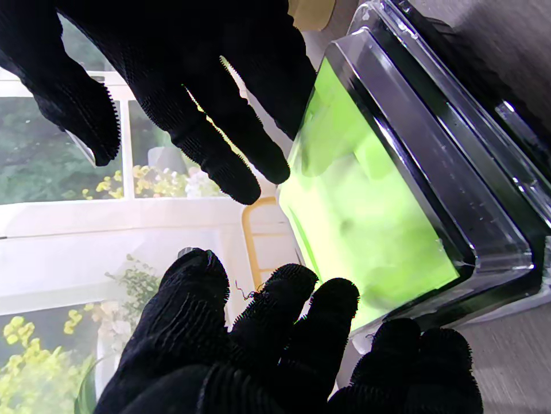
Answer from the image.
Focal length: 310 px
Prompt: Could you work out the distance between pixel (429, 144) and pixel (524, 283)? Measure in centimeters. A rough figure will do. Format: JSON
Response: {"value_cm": 5}

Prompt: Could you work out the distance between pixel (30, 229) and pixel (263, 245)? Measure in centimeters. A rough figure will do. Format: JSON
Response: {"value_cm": 26}

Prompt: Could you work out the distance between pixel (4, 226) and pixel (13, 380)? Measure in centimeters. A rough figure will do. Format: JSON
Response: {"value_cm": 16}

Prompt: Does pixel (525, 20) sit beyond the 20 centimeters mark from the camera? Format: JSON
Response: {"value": false}

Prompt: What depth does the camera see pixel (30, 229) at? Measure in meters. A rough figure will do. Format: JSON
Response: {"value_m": 0.33}

